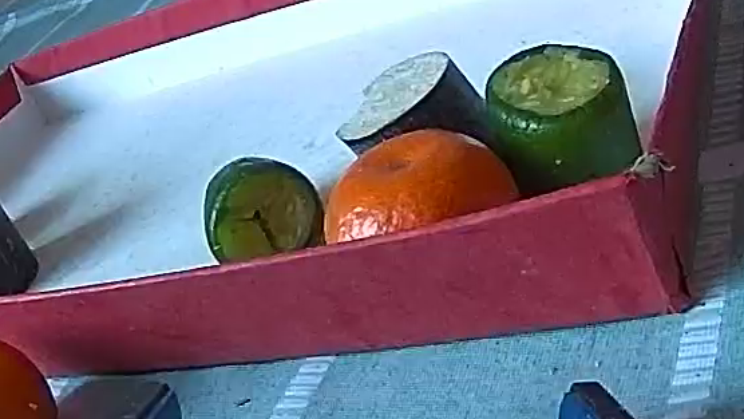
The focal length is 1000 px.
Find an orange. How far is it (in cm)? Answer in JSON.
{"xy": [407, 181], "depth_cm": 21.3}
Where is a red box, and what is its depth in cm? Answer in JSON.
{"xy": [183, 85], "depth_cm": 41.8}
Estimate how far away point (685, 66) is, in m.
0.211
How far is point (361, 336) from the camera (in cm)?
21.9
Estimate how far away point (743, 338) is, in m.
0.178
